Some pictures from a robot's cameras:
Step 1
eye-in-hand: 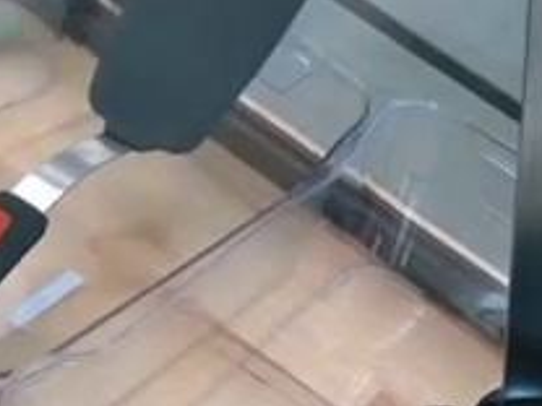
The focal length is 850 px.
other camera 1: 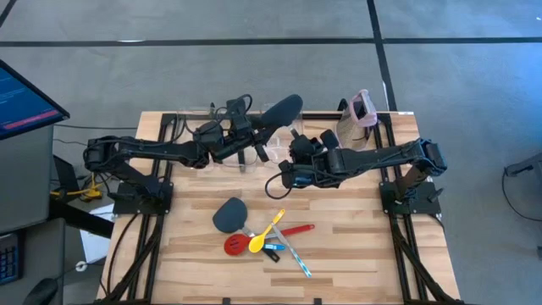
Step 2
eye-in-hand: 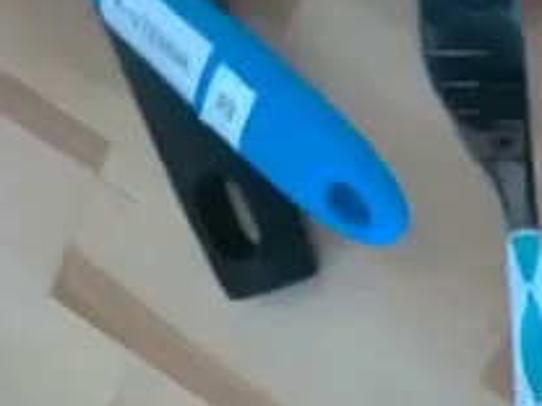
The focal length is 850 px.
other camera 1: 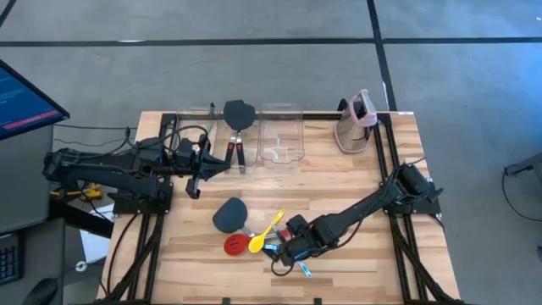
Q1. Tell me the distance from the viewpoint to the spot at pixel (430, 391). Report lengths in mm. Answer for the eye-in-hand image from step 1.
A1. That's 417 mm.

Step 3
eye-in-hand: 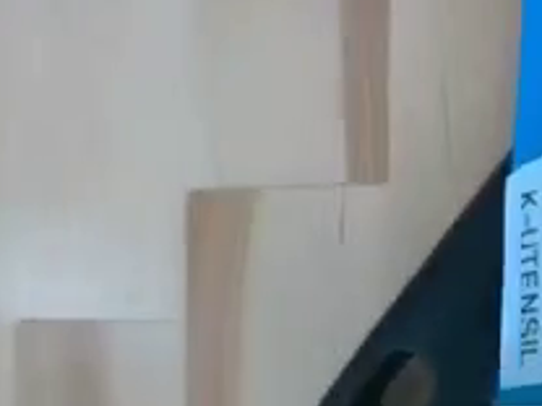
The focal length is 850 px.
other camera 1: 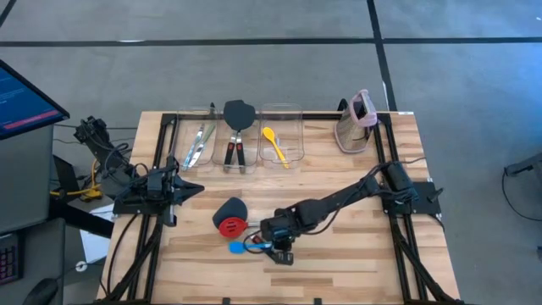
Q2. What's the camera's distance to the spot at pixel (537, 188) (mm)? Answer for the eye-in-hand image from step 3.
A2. Somewhere near 93 mm.

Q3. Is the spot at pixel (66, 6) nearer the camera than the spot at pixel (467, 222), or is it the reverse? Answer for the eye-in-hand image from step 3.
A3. Should be the spot at pixel (467, 222).

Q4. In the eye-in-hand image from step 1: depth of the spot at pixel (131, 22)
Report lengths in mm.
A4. It's about 430 mm away.

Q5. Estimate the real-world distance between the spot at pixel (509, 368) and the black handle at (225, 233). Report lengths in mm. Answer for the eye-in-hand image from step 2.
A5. The distance is about 67 mm.

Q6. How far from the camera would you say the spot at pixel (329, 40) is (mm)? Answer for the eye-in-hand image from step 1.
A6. 2134 mm from the camera.

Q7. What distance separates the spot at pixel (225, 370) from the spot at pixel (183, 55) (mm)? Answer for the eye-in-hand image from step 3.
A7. ~63 mm

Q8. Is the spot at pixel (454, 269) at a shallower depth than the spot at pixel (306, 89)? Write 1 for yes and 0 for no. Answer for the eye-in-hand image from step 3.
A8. 1

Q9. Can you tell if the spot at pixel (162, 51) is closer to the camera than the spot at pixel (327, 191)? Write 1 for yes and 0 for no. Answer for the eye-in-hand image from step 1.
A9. 1

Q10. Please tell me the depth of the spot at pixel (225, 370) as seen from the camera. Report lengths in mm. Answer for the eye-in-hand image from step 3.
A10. It's 171 mm away.

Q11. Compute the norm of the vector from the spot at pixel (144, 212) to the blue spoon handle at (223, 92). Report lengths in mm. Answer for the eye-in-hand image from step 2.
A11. It's about 65 mm.

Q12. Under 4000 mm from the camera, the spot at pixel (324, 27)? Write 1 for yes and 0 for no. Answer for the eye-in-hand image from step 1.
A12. 1

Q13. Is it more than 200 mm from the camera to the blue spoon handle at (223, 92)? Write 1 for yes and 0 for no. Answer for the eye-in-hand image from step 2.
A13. 0

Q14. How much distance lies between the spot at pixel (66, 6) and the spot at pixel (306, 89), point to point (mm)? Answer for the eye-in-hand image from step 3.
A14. The distance is about 60 mm.

